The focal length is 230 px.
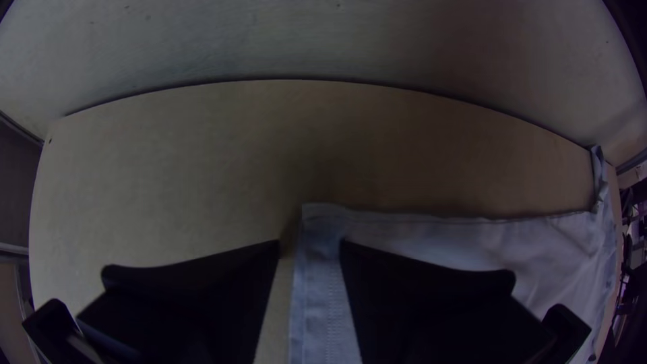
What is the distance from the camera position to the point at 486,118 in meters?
0.150

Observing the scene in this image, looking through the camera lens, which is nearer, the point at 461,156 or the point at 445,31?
the point at 445,31

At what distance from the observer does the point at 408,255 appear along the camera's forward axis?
117 mm

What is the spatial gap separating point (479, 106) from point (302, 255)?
7.35 inches

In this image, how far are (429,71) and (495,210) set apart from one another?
0.380 feet

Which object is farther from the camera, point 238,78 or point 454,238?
point 238,78

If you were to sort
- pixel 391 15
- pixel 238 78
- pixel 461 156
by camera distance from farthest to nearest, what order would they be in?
pixel 238 78
pixel 461 156
pixel 391 15

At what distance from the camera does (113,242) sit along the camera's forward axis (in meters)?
0.114

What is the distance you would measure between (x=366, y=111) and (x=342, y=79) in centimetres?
4.3

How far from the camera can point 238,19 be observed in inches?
4.40

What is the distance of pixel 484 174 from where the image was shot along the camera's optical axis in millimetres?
136

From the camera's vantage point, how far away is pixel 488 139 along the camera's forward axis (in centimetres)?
14.5

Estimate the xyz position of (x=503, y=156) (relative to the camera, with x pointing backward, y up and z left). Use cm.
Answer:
(-14.2, 2.4, -16.1)

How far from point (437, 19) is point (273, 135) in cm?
12.9

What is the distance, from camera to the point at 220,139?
13.5 cm

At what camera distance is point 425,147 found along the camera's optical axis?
139mm

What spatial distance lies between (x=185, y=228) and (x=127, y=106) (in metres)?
0.123

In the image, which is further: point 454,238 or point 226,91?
point 226,91

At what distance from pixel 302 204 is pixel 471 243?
112 millimetres

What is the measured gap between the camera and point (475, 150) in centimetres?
14.1

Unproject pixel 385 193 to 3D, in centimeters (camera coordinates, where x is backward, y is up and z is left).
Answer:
(-12.9, -0.5, -4.4)

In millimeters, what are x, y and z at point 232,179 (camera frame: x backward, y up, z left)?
(-129, 3, 43)

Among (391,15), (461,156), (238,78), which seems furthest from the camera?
(238,78)
